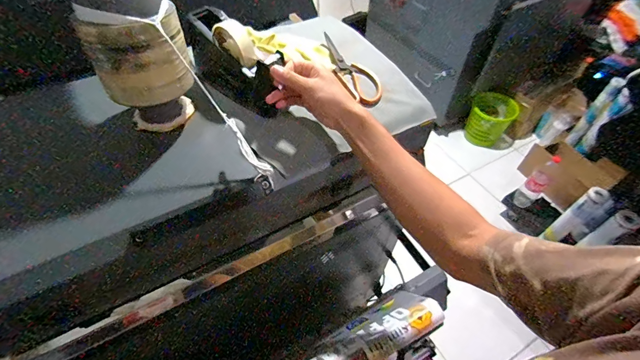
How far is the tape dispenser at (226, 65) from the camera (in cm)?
54.5
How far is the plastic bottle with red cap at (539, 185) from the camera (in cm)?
156.4
